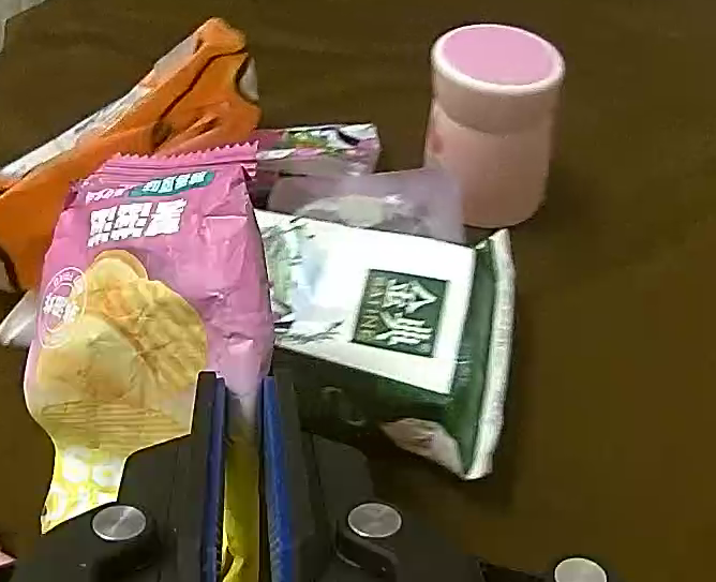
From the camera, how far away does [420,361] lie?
18.3 cm

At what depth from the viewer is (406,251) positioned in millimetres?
204

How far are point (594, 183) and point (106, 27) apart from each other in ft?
1.032

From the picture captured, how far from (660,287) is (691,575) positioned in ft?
0.372

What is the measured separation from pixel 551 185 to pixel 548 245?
37 mm

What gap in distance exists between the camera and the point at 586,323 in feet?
0.768

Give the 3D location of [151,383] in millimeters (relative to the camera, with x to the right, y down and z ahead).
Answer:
(-40, 19, 127)

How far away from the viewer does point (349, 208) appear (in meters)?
0.219

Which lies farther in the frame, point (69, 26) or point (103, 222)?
point (69, 26)

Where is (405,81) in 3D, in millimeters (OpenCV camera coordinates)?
(27, -107, 332)

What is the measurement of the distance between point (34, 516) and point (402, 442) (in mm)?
117

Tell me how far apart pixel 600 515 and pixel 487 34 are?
0.581 ft

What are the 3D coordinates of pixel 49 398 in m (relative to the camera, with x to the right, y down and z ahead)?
(-0.064, 0.024, 0.128)

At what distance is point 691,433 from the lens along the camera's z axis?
0.203 metres

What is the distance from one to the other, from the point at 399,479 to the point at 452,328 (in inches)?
1.95

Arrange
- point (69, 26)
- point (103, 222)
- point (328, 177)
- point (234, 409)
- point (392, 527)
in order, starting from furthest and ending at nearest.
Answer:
point (69, 26)
point (328, 177)
point (103, 222)
point (234, 409)
point (392, 527)

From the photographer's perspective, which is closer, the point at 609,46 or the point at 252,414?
the point at 252,414

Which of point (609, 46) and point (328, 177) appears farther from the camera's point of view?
point (609, 46)

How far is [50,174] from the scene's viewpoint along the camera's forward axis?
201 millimetres

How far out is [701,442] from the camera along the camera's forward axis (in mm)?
201

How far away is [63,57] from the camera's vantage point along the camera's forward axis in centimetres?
36.6

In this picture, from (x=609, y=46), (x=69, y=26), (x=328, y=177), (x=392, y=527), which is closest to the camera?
(x=392, y=527)

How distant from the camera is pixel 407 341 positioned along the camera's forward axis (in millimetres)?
187
